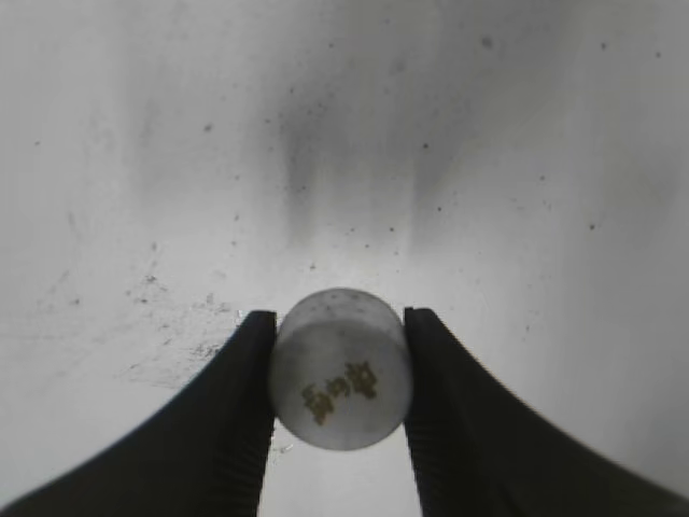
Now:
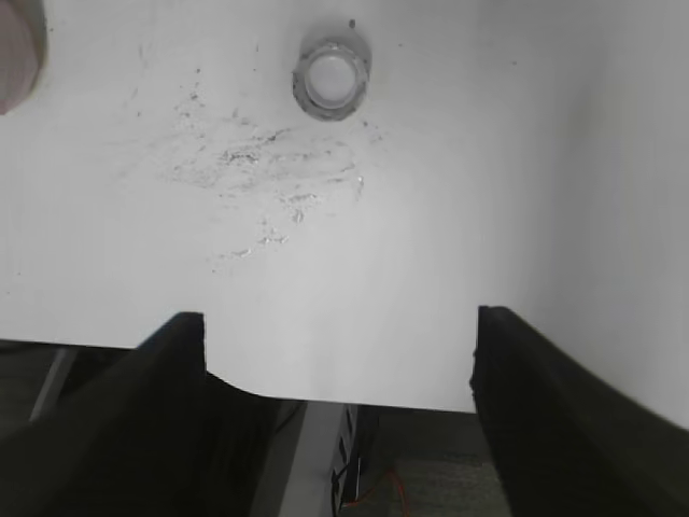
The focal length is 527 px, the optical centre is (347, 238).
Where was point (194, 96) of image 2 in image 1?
[151, 278]
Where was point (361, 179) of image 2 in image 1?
hidden
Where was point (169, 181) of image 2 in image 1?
[125, 381]
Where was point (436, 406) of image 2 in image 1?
out of view
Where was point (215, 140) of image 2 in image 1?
[185, 331]
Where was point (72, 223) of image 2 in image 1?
[3, 429]
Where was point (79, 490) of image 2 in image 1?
on the gripper
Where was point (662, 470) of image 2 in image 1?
on the gripper
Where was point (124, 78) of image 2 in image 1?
[51, 257]
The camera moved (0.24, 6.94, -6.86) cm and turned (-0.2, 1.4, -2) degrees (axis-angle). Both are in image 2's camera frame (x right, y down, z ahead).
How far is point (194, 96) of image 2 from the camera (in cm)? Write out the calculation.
In image 1: (151, 278)
Lens distortion: small
With the camera's turn undone = (151, 278) rotated by (0.2, -1.4, 2) degrees = (135, 269)
Shift in y = 269 - 96 = 173 px
Pixels from centre = 269 - 238 = 31 px
Depth = (focal length × move down - pixels from centre × move ahead) / shift = (527 × 6.94 - 31 × (-6.86)) / 173 = (3657.38 - (-212.66)) / 173 = 3870.04 / 173 = 22.4 cm
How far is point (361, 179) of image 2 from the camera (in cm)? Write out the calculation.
In image 1: hidden, so can't triangulate
Estimated depth ≈ 23.5 cm
